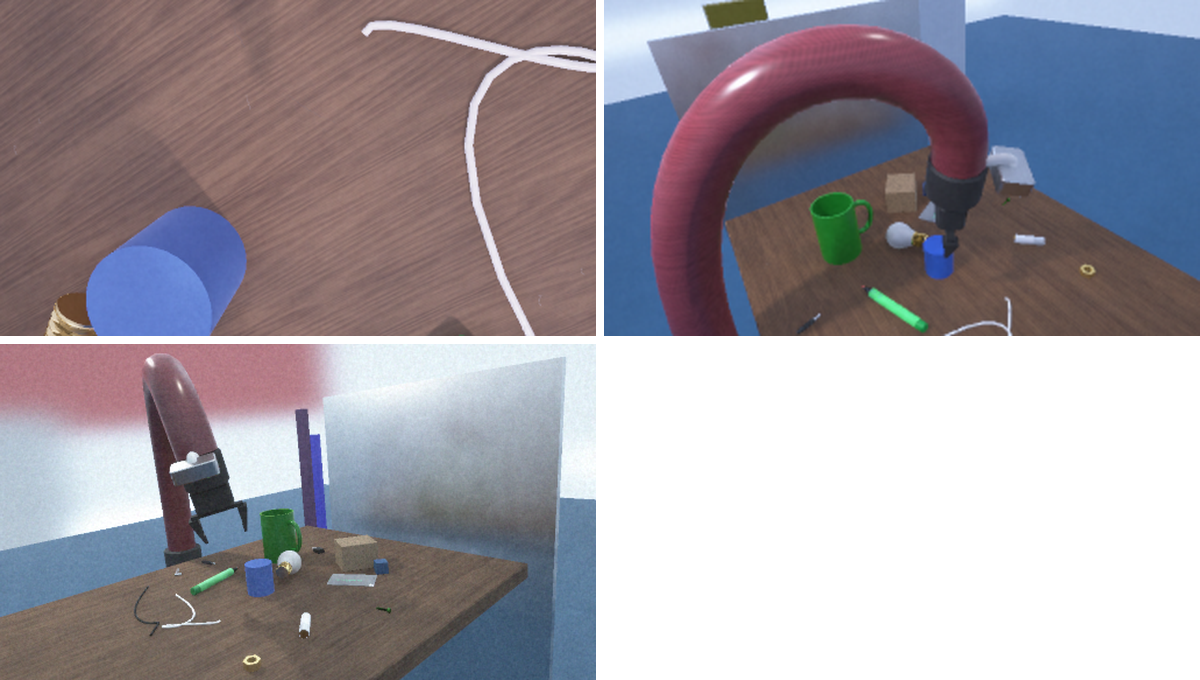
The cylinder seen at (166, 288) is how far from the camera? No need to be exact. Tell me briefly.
The camera is 19 cm from the cylinder seen at (166, 288).
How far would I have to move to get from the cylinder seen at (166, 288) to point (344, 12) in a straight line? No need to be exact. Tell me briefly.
12 cm or so.
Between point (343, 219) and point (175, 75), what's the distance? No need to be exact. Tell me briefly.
They're about 9 cm apart.
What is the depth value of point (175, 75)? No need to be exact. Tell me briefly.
Point (175, 75) sits about 23 cm away.
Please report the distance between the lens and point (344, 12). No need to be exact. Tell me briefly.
Depth: 22 cm.
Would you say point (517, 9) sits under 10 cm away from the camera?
no
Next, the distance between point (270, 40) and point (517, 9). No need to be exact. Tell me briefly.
My estimate is 9 cm.
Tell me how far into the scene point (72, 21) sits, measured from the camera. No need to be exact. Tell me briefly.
Somewhere near 23 cm.
